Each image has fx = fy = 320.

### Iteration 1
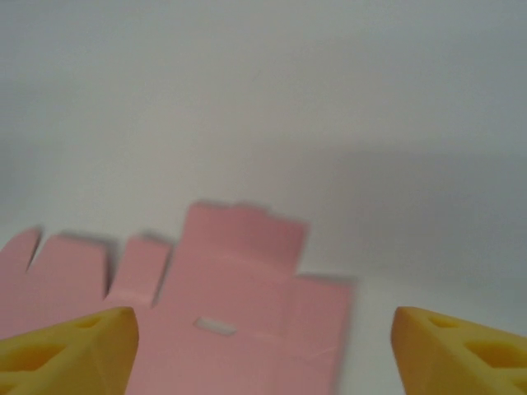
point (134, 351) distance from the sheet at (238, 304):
134 mm
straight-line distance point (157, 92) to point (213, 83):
61 mm
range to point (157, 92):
322 mm

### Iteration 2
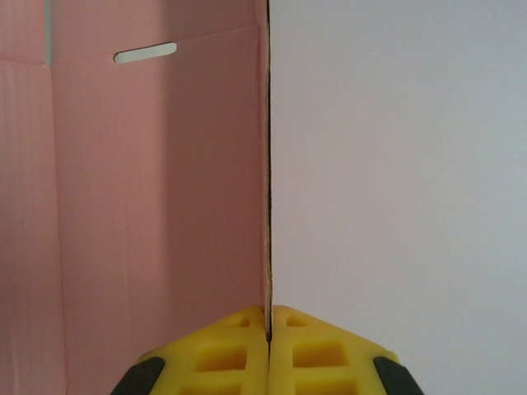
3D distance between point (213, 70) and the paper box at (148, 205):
56 mm
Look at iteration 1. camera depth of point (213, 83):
306 mm

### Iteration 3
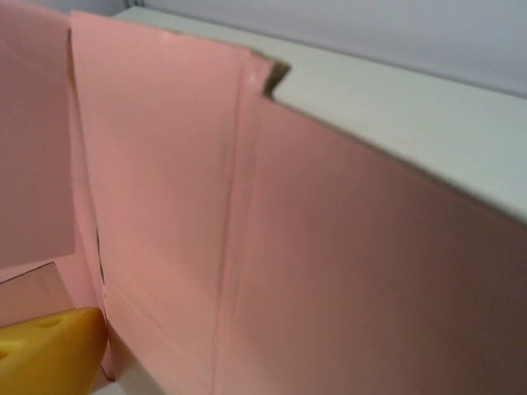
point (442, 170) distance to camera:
313 mm
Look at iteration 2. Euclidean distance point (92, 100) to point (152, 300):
82 mm
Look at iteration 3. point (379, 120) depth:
371 mm
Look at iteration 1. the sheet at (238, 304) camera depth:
220 mm
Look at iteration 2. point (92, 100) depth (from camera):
128 mm
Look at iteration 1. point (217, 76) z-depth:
308 mm
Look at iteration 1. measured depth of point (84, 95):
350 mm
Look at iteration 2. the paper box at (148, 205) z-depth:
123 mm
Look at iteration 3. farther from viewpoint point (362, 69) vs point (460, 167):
point (362, 69)
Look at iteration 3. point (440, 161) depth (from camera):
321 mm
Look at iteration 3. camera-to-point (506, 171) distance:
305 mm
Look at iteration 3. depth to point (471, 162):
317 mm
